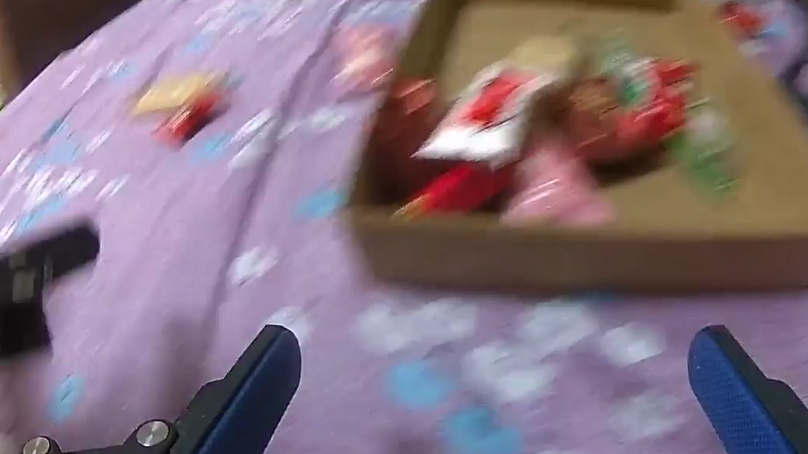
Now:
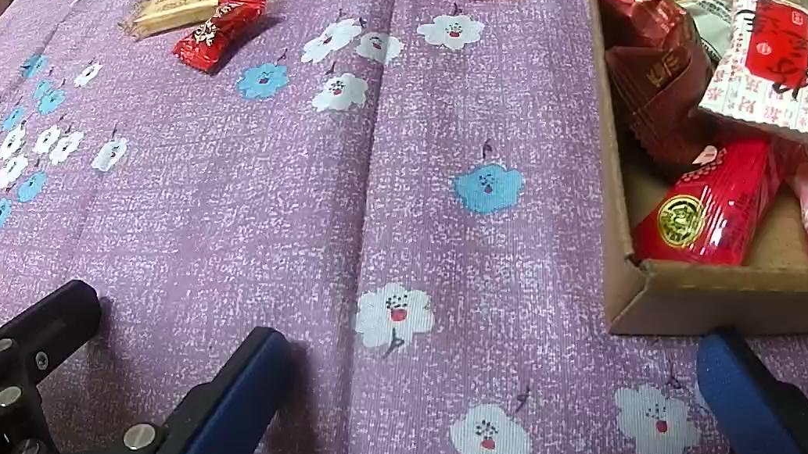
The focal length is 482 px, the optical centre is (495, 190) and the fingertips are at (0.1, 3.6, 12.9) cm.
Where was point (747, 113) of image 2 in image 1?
[455, 144]
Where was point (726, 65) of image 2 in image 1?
[449, 118]
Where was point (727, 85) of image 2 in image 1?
[445, 132]
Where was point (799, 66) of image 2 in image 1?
[501, 112]
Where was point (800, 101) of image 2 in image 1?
[492, 134]
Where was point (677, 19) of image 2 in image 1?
[433, 97]
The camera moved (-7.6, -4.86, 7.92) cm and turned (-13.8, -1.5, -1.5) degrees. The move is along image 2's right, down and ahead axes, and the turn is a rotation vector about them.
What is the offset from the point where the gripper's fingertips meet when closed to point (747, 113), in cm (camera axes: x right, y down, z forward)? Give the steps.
In image 1: (455, 144)
Lens distortion: too large to triangulate
Estimated depth ≈ 11.2 cm
Right of the camera ≈ 6.6 cm
Down from the camera ≈ -2.0 cm
From the fingertips = (right, down, depth) − fingertips = (6.6, -2.0, 11.2) − (0.1, 3.6, 12.9) = (6.5, -5.6, -1.7) cm
Would closing now pinch that exact spot? no
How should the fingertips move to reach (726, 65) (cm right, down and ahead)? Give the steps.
In image 1: (449, 118)
Lens distortion: too large to triangulate
Estimated depth ≈ 11.9 cm
Right of the camera ≈ 6.4 cm
Down from the camera ≈ -3.5 cm
From the fingertips = (right, down, depth) − fingertips = (6.4, -3.5, 11.9) − (0.1, 3.6, 12.9) = (6.3, -7.1, -1.0) cm
Would closing now pinch that exact spot? no
